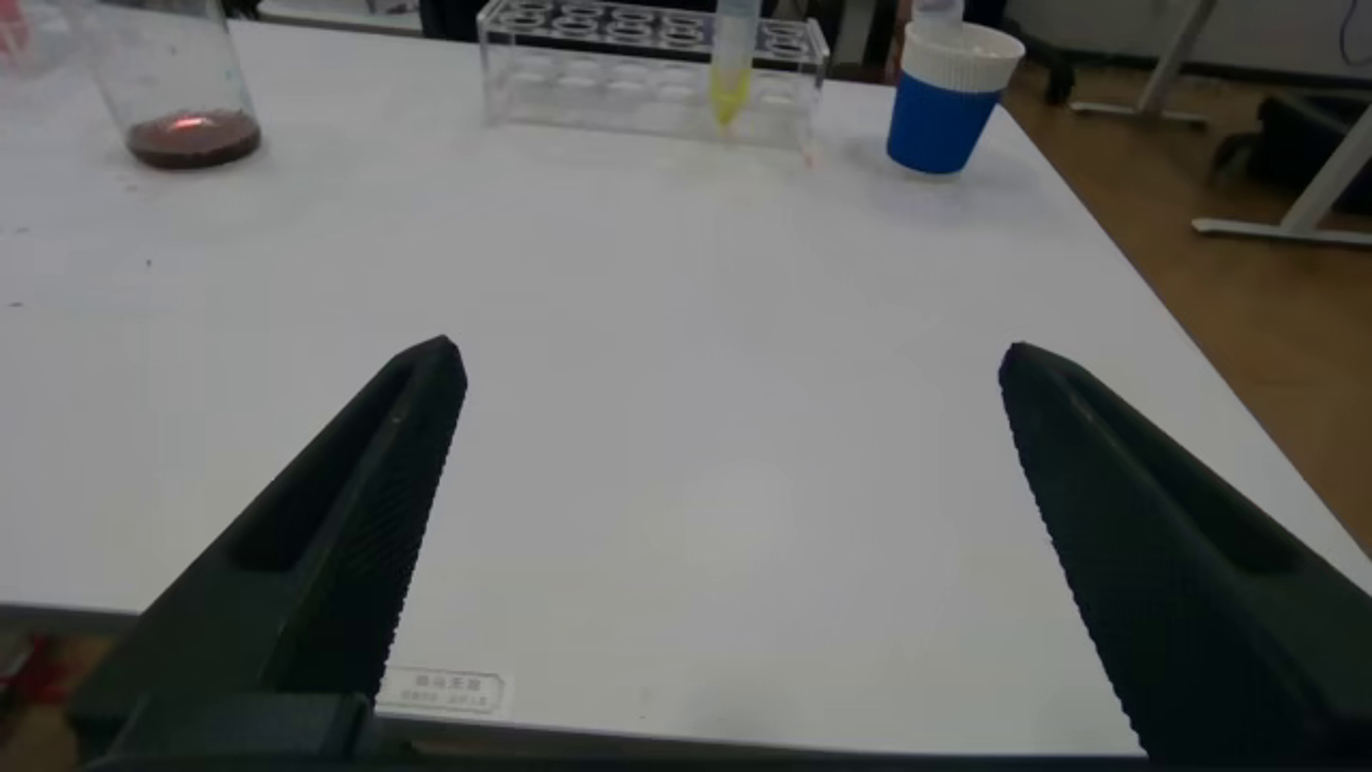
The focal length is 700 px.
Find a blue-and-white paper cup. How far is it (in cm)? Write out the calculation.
Pixel: (955, 67)
Endpoints: (898, 90), (993, 106)
Apparent span = √((993 - 898)² + (106 - 90)²) = 96 px
Actual span ≈ 6.3 cm
Depth = focal length × actual span / apparent span = 700 × 6.3 / 96 = 45.9 cm
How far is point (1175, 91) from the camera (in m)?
2.98
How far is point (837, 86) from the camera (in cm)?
62.7
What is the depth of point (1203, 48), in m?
3.14
